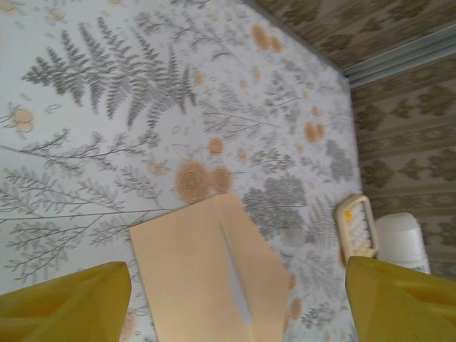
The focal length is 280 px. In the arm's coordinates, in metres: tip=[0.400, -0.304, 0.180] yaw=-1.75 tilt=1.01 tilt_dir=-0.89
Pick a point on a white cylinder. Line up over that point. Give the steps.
White cylinder: pixel (402, 239)
Going straight down, the gripper lands at: (76, 256)
Offset right in the image ≈ 0.108 m
Offset up in the image ≈ 0.010 m
Image right, in the arm's axes = (cos(yaw), sin(yaw)) = (cos(-1.75), sin(-1.75)) = (-0.178, -0.984)
Image up, in the arm's axes = (-sin(yaw), cos(yaw)) = (0.984, -0.178)
Move = offset right * image right + offset up * image up = 0.108 * (-0.178, -0.984) + 0.010 * (0.984, -0.178) = (-0.009, -0.108) m
New position = tip + move = (0.400, -0.304) + (-0.009, -0.108) = (0.391, -0.412) m
Length of the move = sqrt((-0.009)^2 + (-0.108)^2) = 0.108 m
Lined up before moving (within 0.02 m)? 0.108 >= 0.02, so no
